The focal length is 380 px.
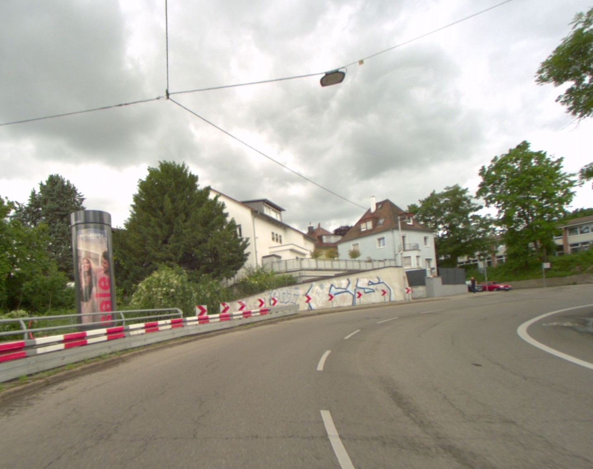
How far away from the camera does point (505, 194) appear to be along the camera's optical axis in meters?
59.9

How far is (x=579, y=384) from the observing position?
816cm

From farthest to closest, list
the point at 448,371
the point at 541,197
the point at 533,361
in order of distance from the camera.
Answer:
the point at 541,197 > the point at 533,361 > the point at 448,371

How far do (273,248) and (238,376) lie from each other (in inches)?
1189

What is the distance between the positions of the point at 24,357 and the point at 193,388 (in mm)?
3407

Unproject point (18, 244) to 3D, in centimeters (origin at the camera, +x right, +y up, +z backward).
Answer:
(-2710, -36, -3224)

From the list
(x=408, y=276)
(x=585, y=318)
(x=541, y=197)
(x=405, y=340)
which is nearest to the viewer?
(x=405, y=340)

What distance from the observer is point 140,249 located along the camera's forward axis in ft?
86.3

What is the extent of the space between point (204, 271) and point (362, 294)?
12.8 metres

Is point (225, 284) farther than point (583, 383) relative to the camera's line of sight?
Yes

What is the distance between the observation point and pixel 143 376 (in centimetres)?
751

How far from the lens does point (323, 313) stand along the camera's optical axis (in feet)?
87.6

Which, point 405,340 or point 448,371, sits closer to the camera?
point 448,371

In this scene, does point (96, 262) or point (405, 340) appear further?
point (405, 340)

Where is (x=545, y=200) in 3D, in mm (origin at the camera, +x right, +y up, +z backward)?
(30934, 3544, -59860)

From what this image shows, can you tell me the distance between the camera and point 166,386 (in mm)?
6697

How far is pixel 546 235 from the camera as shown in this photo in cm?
5670

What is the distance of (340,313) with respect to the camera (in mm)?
27392

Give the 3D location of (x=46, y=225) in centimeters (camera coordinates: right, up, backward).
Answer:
(-2488, 139, -3375)

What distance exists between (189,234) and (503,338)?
1799 centimetres

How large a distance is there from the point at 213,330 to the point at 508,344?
10.7 metres

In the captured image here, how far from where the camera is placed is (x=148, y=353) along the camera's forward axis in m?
10.2

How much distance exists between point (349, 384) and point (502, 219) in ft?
190
